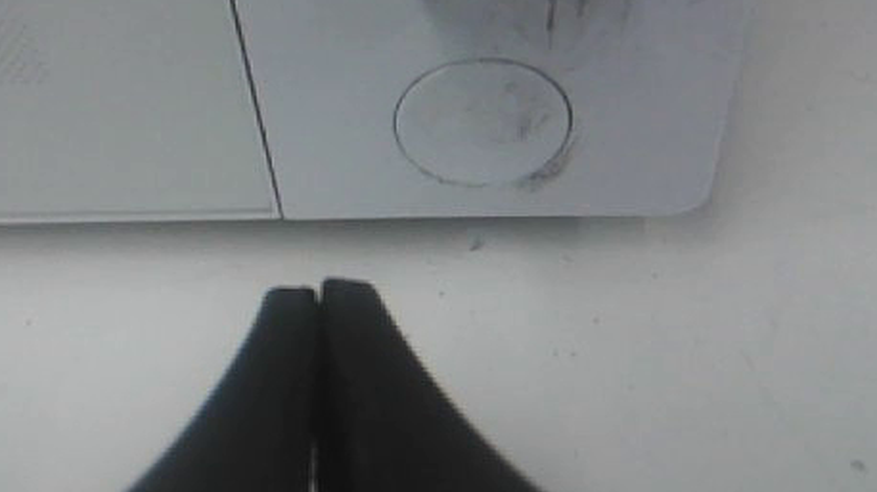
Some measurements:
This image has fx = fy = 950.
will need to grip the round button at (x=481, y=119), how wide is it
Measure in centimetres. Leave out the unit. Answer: 3.5
